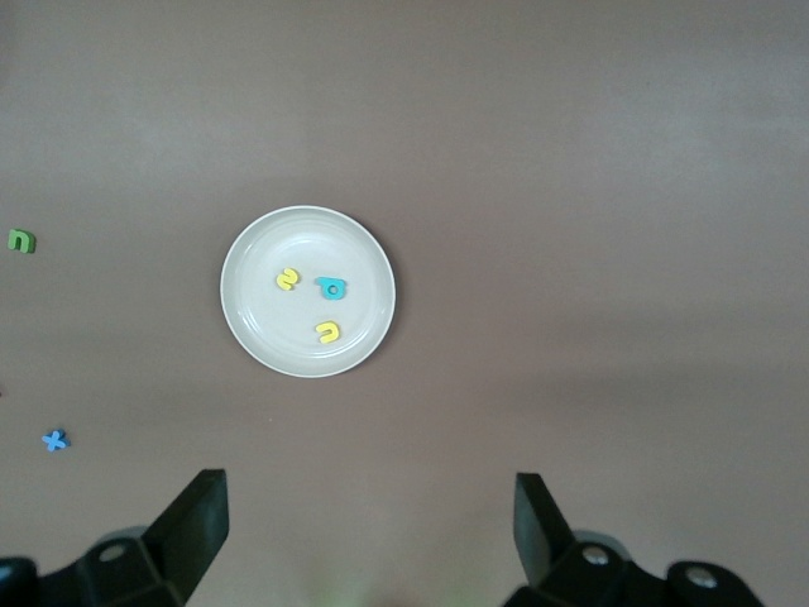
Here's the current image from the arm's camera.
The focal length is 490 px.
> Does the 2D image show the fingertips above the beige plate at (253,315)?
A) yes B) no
B)
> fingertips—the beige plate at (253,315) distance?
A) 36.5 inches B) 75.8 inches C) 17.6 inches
C)
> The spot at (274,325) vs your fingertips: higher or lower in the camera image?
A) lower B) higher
B)
